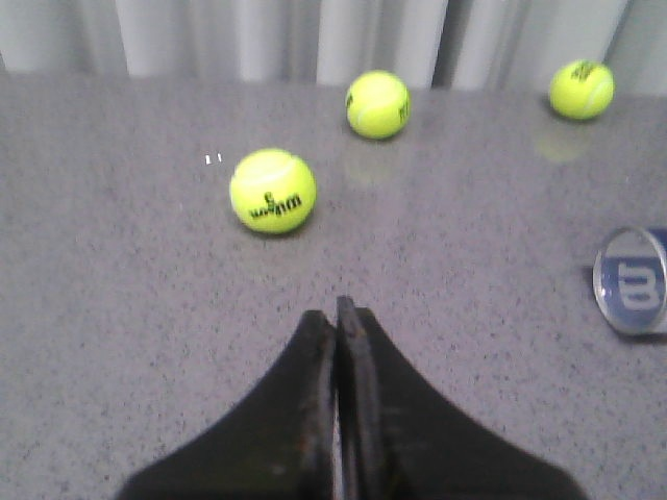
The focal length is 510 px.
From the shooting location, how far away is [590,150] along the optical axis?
55.2 centimetres

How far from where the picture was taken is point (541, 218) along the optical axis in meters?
0.459

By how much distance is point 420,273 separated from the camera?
39.9cm

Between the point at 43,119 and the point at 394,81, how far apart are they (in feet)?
1.200

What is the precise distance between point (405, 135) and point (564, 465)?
0.355 metres

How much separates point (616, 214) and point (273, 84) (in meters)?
0.403

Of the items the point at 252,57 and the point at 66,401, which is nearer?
the point at 66,401

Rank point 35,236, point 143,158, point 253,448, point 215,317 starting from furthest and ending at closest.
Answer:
point 143,158 > point 35,236 > point 215,317 > point 253,448

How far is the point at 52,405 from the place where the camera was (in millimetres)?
302

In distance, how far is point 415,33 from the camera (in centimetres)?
61.4

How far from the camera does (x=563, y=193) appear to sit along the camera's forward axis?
489 millimetres

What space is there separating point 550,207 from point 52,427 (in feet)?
1.383

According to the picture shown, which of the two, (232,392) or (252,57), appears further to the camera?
(252,57)

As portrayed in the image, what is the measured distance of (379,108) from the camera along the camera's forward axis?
50.5 cm

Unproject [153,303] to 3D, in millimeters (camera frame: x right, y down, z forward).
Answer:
(-127, 54, 362)

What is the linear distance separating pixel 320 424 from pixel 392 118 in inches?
18.29

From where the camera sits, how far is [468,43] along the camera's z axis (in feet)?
2.050

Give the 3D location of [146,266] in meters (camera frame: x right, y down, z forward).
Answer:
(-0.142, 0.030, 0.387)

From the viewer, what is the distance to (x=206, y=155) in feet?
1.650

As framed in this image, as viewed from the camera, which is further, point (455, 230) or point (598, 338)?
point (455, 230)

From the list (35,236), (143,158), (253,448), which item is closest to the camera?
(253,448)

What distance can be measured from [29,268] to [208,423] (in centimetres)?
19.1

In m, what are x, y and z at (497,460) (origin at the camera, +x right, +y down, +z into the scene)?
(0.020, 0.028, 0.062)
